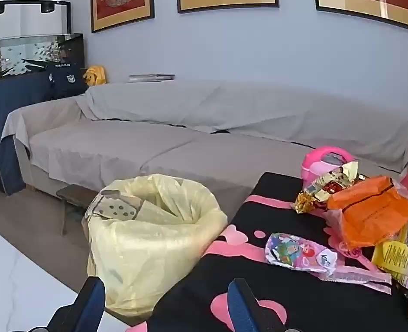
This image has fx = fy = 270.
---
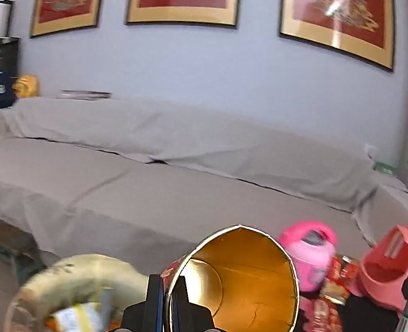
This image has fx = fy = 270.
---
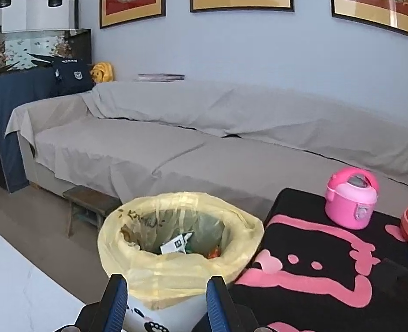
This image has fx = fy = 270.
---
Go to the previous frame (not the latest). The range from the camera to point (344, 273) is 0.39 m.
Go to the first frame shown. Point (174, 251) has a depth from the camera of 0.35 m.
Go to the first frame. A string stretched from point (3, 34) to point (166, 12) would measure 2.47 m.
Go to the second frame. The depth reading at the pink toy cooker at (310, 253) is 0.40 m.
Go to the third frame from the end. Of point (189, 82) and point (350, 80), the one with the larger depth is point (189, 82).
